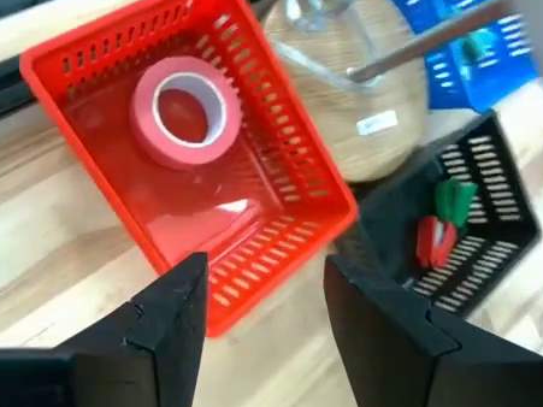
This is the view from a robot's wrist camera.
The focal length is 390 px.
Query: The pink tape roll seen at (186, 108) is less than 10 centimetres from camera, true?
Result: no
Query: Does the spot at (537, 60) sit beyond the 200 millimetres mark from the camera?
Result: no
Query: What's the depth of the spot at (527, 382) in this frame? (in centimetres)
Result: 4.5 centimetres
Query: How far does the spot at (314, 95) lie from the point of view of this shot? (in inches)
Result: 10.2 inches
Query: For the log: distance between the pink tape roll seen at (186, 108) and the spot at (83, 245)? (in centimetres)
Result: 10.3 centimetres
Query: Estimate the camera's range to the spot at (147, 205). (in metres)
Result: 0.232 metres
